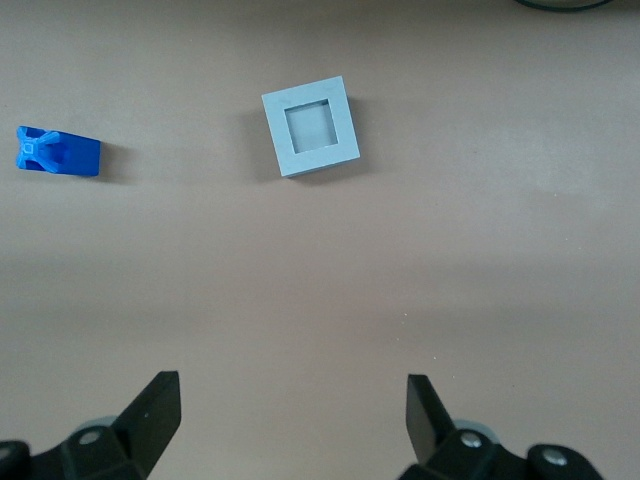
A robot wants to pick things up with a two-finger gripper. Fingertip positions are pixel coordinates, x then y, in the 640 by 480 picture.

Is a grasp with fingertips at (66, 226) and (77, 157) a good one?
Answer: No

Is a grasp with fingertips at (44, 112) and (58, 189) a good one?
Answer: Yes

